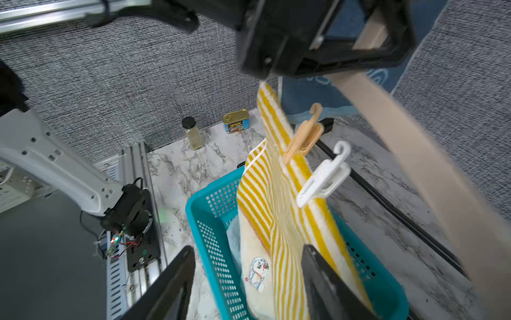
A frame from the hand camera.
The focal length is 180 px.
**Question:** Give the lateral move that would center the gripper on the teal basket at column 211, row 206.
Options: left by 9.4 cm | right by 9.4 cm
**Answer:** left by 9.4 cm

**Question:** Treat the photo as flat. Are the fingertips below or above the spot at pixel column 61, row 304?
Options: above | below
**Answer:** above

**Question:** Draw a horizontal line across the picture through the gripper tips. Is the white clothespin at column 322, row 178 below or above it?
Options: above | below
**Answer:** above

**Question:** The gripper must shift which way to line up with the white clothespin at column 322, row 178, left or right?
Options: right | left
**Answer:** right

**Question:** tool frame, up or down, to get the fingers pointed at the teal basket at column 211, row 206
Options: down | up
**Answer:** down

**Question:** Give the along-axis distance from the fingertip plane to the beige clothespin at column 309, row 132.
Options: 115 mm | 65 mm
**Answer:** 115 mm

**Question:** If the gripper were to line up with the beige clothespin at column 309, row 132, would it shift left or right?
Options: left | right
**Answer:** right

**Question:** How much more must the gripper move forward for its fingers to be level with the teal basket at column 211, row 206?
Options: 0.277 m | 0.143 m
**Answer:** 0.277 m

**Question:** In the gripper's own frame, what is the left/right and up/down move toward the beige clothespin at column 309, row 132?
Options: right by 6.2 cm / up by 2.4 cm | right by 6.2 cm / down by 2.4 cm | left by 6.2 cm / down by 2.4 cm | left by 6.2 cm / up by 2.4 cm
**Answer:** right by 6.2 cm / up by 2.4 cm

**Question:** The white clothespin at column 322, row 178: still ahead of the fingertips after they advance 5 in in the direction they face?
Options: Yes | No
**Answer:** No

